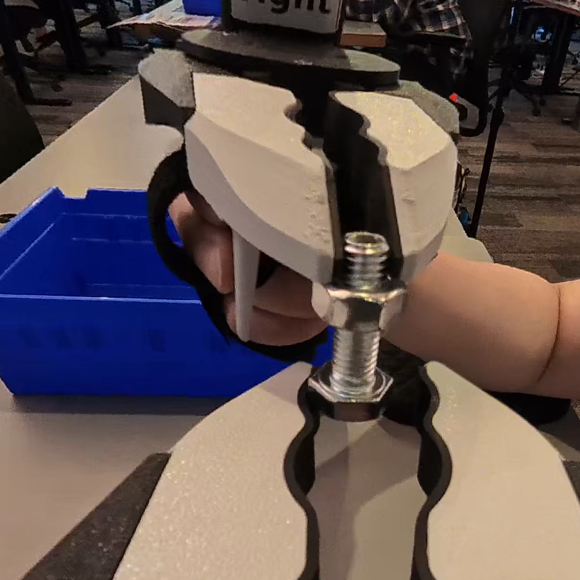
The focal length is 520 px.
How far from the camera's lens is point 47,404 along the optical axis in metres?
0.456

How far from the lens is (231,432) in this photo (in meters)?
0.099

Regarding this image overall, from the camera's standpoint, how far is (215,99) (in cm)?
14.3

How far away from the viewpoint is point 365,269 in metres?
0.097

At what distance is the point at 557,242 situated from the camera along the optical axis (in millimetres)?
2400

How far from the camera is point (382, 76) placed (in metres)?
0.183

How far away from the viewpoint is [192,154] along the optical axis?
132 millimetres
